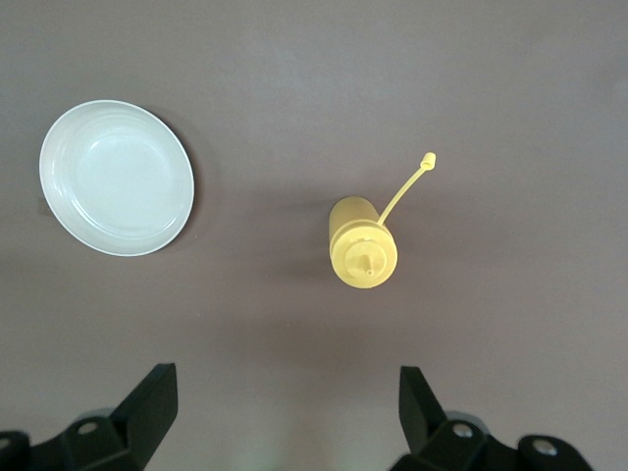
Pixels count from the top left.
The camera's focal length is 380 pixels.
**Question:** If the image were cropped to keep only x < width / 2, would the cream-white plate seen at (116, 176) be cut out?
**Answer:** no

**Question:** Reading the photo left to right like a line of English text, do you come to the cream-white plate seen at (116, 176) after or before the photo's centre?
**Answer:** before

